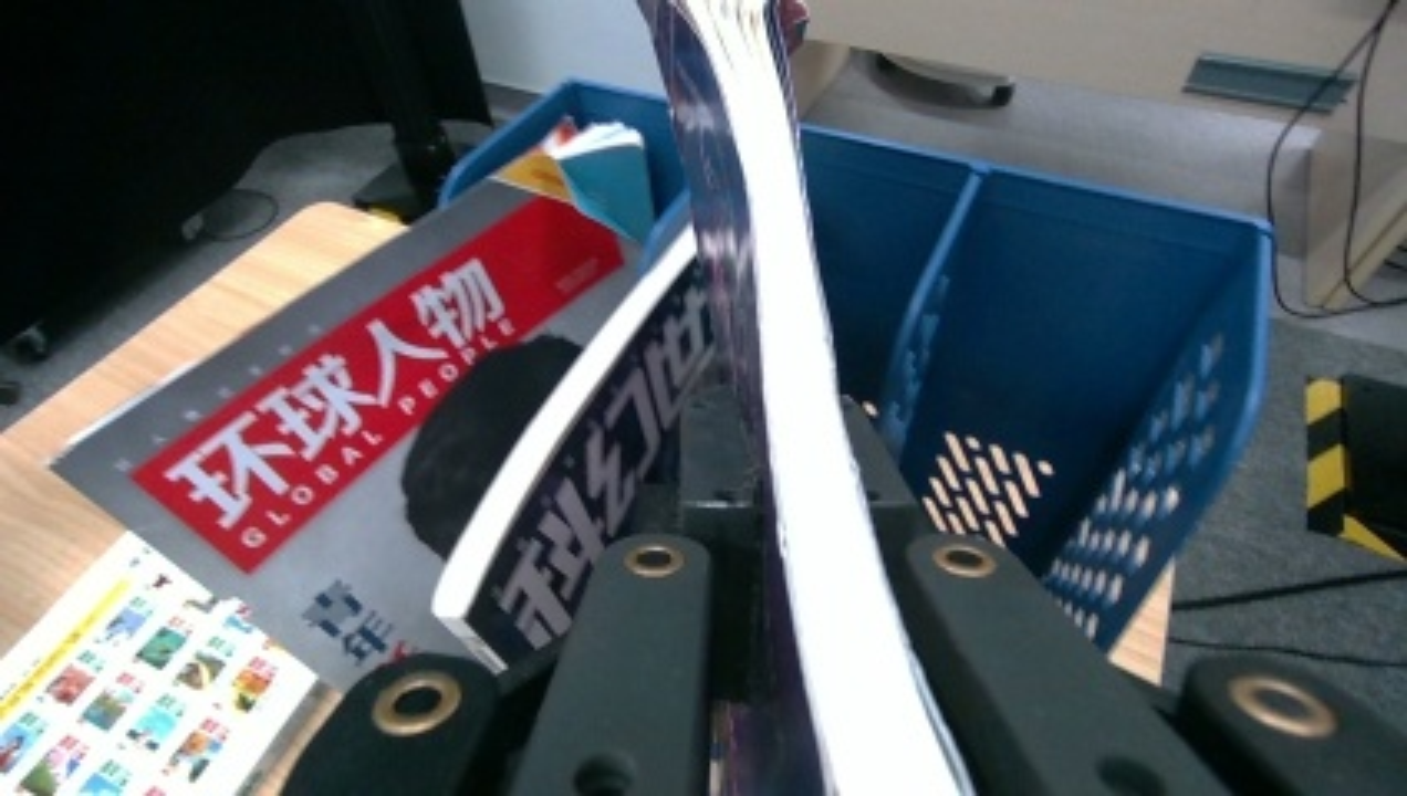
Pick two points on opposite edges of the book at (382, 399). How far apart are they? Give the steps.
True size ≈ 17.5 cm
Edges: (230, 594), (543, 194)
Size in pixels = √((543 − 230)² + (594 − 194)²) = 508 px
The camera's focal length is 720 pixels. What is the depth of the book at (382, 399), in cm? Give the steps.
Distance from the camera = focal length × true size / size in pixels = 720 × 17.5 / 508 = 24.8 cm
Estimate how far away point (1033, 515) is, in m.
0.350
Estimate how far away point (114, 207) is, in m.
1.489
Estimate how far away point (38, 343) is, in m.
1.479
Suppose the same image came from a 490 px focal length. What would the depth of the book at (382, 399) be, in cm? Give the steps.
Distance from the camera = focal length × true size / size in pixels = 490 × 17.5 / 508 = 16.9 cm
